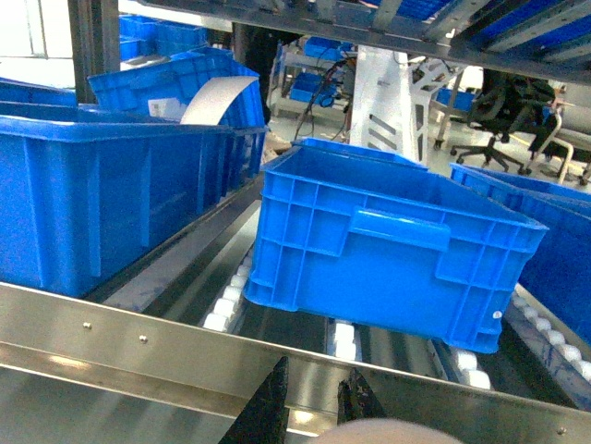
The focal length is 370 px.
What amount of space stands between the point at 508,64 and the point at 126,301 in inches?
44.51

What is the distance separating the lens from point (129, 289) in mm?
408

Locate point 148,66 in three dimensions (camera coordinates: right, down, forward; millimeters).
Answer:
(-358, -377, 850)

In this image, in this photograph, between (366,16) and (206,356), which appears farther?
(366,16)

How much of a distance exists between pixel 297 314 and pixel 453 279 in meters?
0.196

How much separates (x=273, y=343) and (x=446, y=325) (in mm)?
213

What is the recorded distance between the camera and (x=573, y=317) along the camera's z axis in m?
0.582

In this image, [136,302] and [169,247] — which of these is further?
[169,247]

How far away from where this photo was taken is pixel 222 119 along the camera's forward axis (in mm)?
846

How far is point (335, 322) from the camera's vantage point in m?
0.463

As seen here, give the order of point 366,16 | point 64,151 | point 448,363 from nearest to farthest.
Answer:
point 64,151, point 448,363, point 366,16

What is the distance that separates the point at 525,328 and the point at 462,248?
0.197m

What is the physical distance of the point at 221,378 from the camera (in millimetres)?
382

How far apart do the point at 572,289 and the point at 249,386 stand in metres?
0.530

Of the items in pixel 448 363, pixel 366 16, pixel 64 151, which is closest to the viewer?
pixel 64 151

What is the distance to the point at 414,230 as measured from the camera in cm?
39.0

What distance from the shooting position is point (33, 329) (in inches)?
14.92

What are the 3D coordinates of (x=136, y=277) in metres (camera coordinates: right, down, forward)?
(-0.198, 0.055, 0.438)

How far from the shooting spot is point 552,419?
0.366 metres

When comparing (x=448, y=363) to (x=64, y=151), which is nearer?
(x=64, y=151)

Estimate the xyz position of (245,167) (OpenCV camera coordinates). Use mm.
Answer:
(-157, -167, 994)

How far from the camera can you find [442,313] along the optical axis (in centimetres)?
43.5

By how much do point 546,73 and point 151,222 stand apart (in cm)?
110.2
